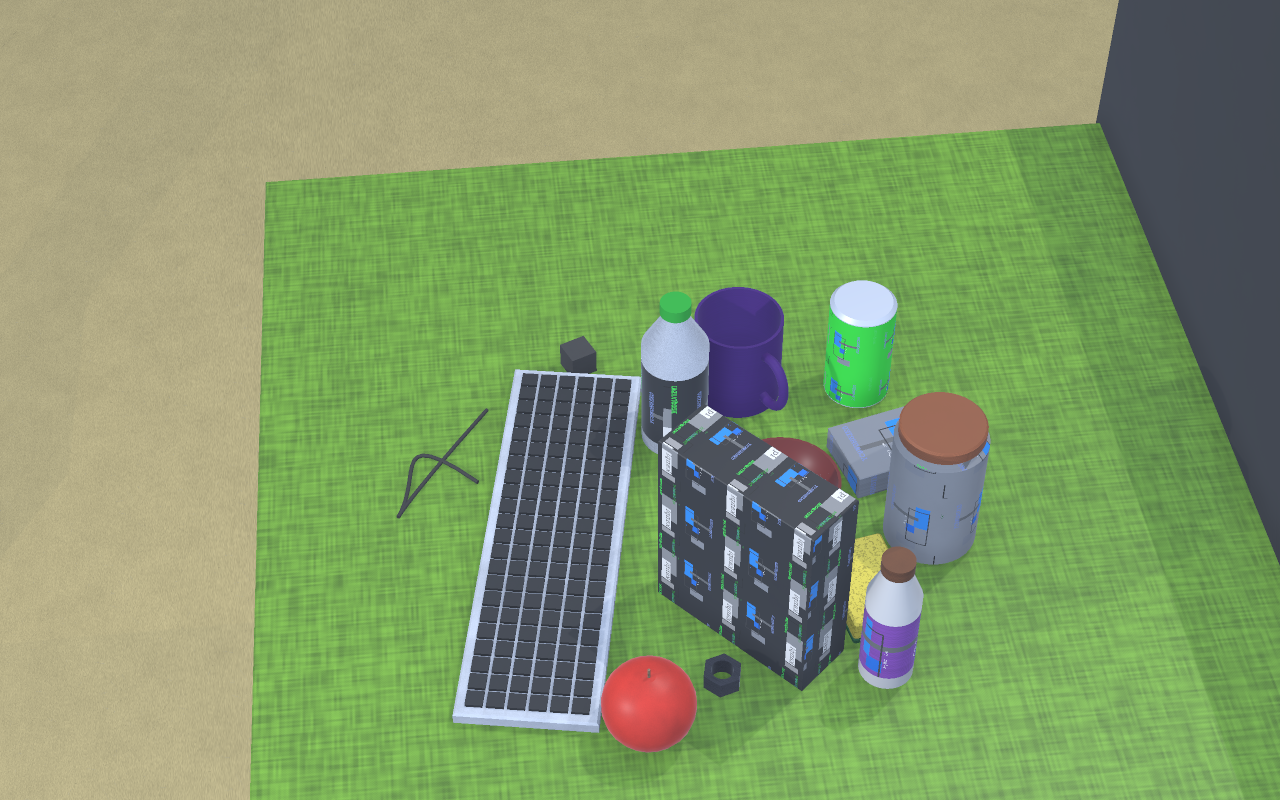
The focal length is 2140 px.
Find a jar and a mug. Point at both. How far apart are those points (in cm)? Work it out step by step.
Jar: at (936, 477), depth ≈ 192.9 cm
Mug: at (745, 368), depth ≈ 210.8 cm
Gap in the image plane ≈ 19.2 cm
Depth gap = 210.8 − 192.9 = 17.9 cm
Straight-line distance = √(gap in the image plane² + depth gap²) = √(19.2² + 17.9²) = 26.2 cm
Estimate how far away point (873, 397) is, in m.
2.155
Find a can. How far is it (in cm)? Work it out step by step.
Pixel: (859, 343)
Edge pixels: (852, 407), (866, 281)
Span in pixels = √((866 − 852)² + (407 − 281)²) = 127 px
True span ≈ 13.2 cm
Distance from the camera = focal length × true span / span in pixels = 2140 × 13.2 / 127 = 222.4 cm
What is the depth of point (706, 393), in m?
2.086
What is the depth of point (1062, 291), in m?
2.286
